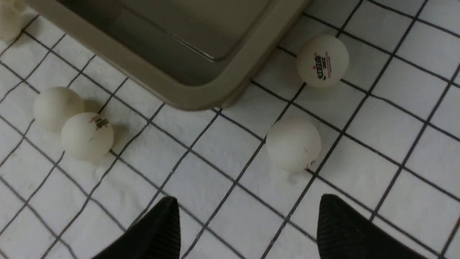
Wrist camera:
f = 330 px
To push the red-printed ball at (x=323, y=61) off the farther of the photo's left and right edges, which side of it do I poke, left or right? right
Scanning this photo from top to bottom, which of the red-printed ball at (x=323, y=61) or the plain ball at (x=294, y=144) do you reach last? the plain ball
